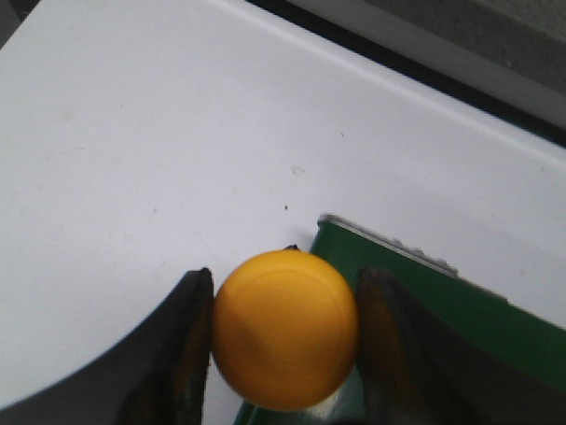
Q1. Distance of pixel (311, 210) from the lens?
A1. ~32 cm

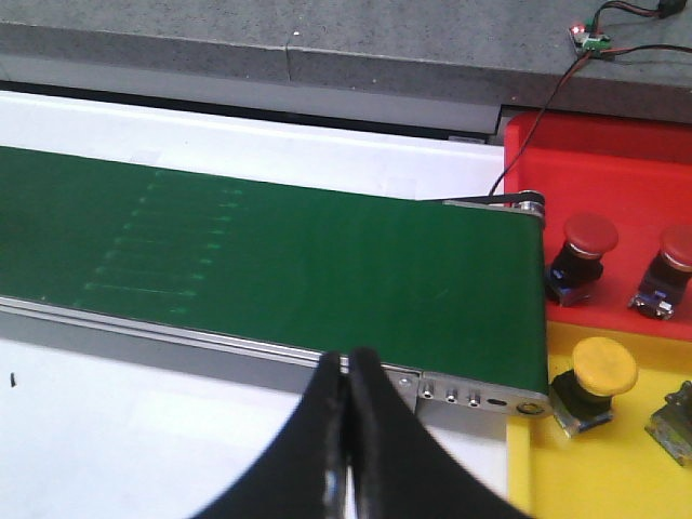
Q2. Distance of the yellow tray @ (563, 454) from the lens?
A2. ~36 cm

